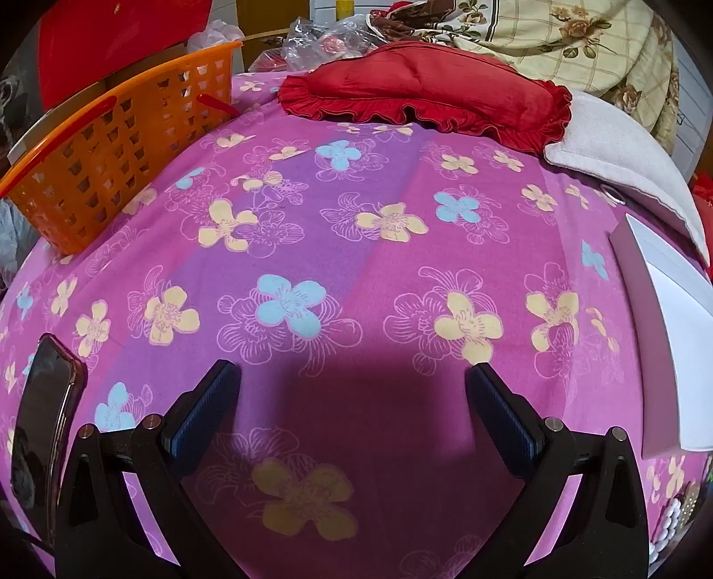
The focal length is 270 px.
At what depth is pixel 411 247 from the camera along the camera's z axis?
15.6cm

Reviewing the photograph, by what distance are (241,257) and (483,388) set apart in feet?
0.465

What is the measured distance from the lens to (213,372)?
9.7cm

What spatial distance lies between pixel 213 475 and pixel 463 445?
10.6 centimetres

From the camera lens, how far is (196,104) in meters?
0.204

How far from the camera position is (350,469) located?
0.299 feet

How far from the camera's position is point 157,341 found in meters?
0.119

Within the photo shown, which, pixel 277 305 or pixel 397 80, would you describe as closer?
pixel 277 305

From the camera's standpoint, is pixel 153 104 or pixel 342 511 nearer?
pixel 342 511

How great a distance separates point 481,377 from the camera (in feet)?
0.319

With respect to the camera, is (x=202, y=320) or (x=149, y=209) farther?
(x=149, y=209)

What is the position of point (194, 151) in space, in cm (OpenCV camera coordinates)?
(-16.2, -14.3, 22.1)

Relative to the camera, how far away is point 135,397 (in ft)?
0.328

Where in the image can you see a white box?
(664, 321)

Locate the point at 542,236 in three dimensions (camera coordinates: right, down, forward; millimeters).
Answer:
(141, -41, 167)

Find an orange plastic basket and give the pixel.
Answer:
[112,147]

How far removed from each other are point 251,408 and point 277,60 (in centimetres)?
74.0

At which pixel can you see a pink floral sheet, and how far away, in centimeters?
[312, 232], 16.2 centimeters

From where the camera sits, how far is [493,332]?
12.5cm

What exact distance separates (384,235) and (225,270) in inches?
3.77

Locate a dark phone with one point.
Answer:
(45, 423)
